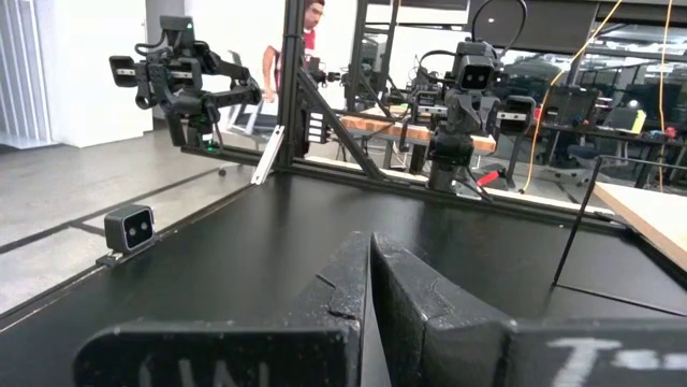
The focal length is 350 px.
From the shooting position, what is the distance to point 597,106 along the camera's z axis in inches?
142.72

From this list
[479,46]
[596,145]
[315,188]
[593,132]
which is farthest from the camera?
[596,145]

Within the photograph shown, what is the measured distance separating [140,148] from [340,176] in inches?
154.66

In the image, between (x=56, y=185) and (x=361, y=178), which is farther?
(x=56, y=185)

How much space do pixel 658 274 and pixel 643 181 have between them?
4.814 m

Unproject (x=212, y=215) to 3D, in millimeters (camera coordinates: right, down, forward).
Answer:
(-208, 38, 557)

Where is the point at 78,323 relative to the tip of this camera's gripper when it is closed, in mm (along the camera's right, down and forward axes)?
(-253, 102, 208)

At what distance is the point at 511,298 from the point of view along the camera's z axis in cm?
42.6

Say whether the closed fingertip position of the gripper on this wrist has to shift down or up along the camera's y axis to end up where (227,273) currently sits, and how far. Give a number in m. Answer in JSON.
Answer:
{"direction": "down", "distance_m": 0.078}

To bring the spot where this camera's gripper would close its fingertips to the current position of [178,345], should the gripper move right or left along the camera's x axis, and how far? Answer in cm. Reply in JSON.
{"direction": "left", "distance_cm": 2.6}

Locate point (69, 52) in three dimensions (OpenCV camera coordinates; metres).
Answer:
(-2.561, -1.310, 3.239)

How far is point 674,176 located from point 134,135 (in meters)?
6.569

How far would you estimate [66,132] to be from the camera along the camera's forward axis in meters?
3.514

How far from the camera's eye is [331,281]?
0.073 meters

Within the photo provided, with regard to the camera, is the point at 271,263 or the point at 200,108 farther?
the point at 200,108

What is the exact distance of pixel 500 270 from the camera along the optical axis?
489mm

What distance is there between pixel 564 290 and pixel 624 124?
4.286 m

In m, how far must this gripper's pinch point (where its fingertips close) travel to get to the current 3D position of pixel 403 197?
0.643

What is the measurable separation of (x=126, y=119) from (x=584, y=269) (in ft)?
14.912

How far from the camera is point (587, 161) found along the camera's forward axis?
4.296 meters

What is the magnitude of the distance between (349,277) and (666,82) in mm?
5166

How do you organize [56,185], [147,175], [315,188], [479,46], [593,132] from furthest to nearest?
[593,132] → [147,175] → [56,185] → [315,188] → [479,46]

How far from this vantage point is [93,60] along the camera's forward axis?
344.6 cm

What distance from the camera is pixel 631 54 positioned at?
3.686 m

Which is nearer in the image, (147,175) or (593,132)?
(147,175)

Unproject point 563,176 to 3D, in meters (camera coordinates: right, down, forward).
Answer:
(2.915, -0.199, 4.567)

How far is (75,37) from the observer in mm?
3258
